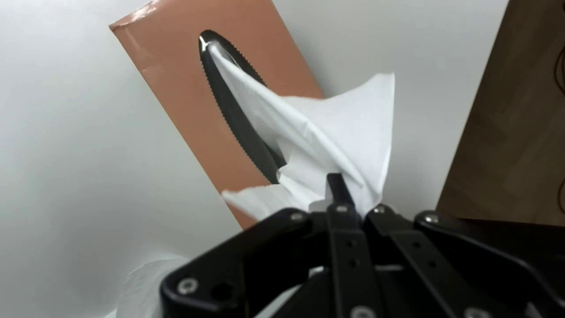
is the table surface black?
No, the table surface is white.
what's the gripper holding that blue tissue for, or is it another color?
it's white, not blue
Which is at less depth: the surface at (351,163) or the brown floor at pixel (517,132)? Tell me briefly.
The surface at (351,163) is the nearer one.
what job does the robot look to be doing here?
pulling a tissue from a box
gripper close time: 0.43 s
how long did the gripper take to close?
0.43 s
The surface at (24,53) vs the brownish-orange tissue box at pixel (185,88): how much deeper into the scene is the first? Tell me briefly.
Roughly 3.9 inches.
